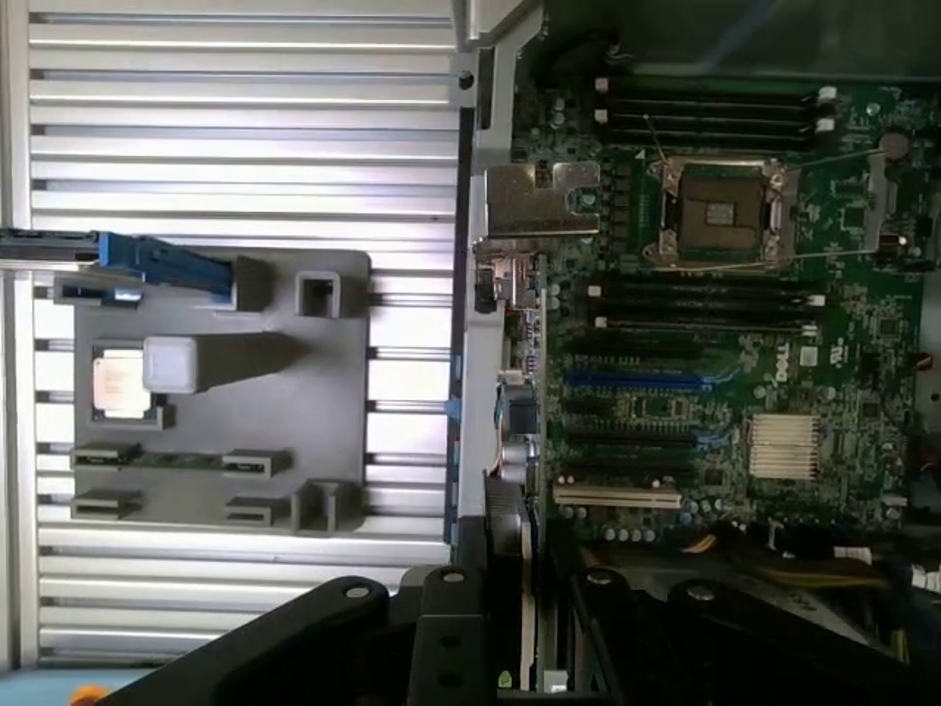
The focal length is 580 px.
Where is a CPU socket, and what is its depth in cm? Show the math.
Location: (727, 205)
Edge pixels: (661, 212), (789, 215)
Size in pixels = sqrt((789 - 661)^2 + (215 - 212)^2) = 128 px
True size: about 8.5 cm
Depth = focal length * true size / size in pixels = 580 * 8.5 / 128 = 38.5 cm
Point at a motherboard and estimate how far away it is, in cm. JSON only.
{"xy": [713, 334], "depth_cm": 39.7}
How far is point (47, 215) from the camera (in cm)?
43.0
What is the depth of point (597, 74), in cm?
38.4
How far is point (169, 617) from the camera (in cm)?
43.9
